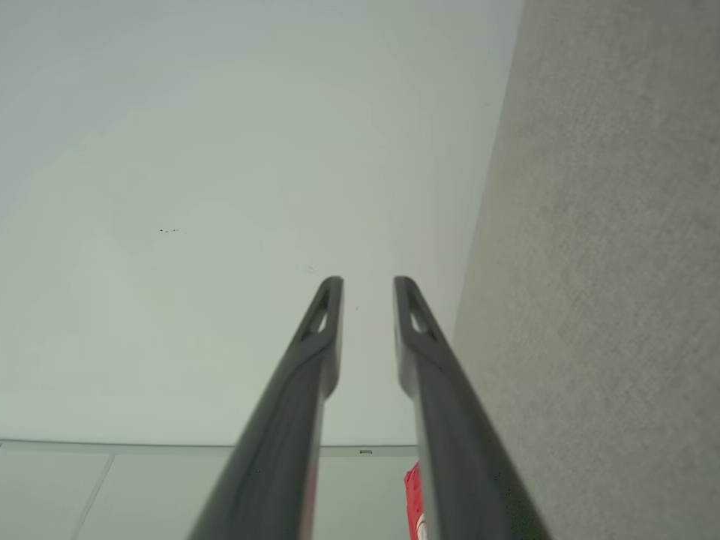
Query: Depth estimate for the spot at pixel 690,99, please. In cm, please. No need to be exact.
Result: Somewhere near 12 cm.
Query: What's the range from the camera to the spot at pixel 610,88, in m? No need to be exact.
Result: I'd say 0.16 m.
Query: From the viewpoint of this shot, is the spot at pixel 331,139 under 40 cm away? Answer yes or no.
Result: No
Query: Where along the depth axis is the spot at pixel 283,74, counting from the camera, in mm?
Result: About 505 mm.
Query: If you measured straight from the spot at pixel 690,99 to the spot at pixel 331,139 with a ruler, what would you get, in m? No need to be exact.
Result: Straight line: 0.47 m.
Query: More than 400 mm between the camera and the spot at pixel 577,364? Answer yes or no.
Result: No
